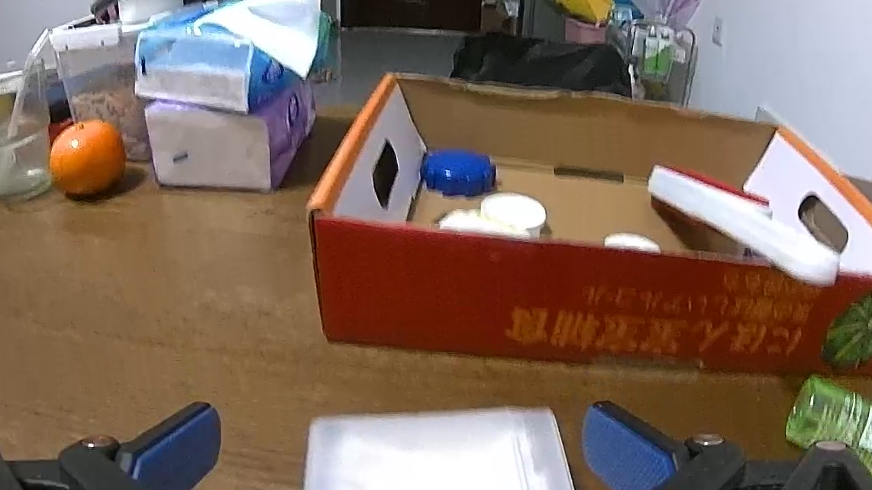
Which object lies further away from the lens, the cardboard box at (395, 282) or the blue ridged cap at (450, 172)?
the blue ridged cap
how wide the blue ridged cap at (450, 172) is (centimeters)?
5.2 centimeters
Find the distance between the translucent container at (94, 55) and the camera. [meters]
0.394 meters
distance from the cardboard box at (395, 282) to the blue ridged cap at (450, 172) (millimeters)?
170 millimeters
